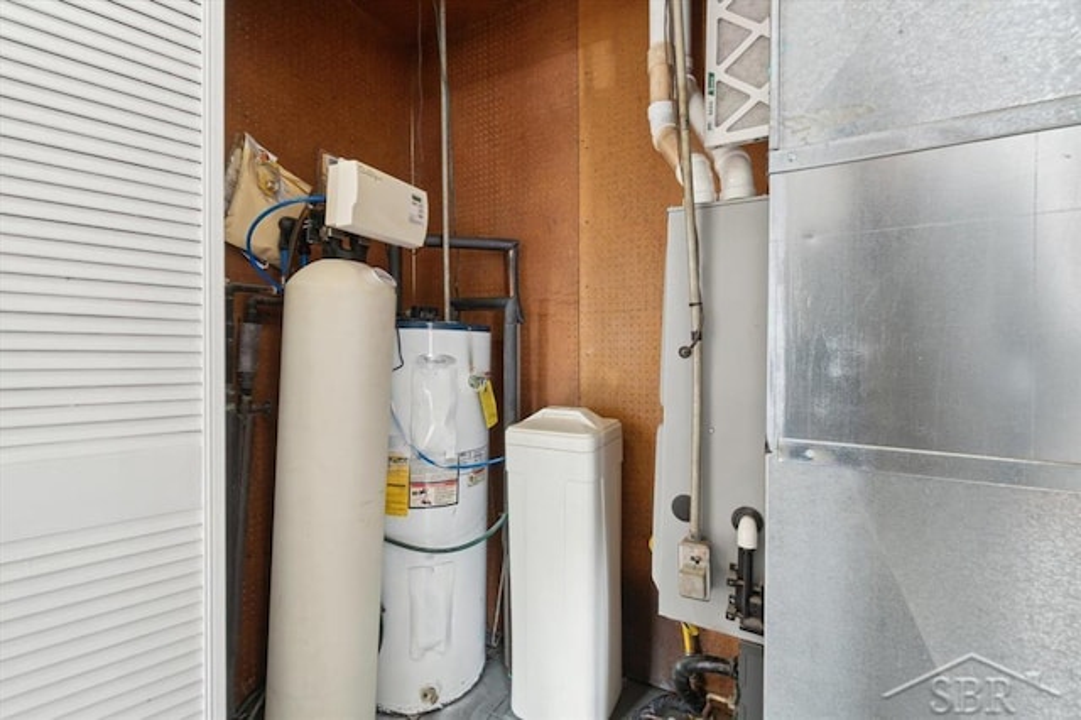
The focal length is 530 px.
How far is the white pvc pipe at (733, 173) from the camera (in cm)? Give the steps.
Edge pixels: (728, 147), (739, 199)
Actual size ≈ 14.0 cm
Apparent size = √((739 − 728)² + (199 − 147)²) = 53 px
Distance from the camera = focal length × actual size ÷ apparent size = 530 × 14.0 ÷ 53 = 140.0 cm
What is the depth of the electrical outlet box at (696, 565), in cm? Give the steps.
Edge pixels: (693, 538), (693, 600)
Actual size ≈ 15.1 cm
Apparent size = 600 − 538 = 62 px
Distance from the camera = focal length × actual size ÷ apparent size = 530 × 15.1 ÷ 62 = 129.1 cm
